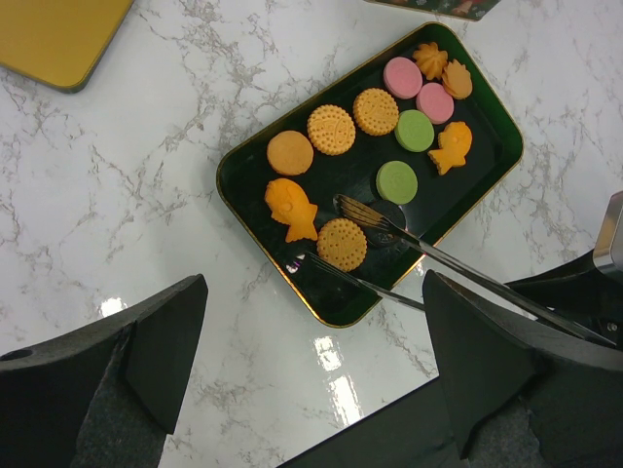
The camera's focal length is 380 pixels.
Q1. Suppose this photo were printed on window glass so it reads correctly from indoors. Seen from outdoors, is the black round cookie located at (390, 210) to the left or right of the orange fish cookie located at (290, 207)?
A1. left

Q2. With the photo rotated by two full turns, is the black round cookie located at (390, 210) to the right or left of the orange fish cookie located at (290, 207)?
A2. right

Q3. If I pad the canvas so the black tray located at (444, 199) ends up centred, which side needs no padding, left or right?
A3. left

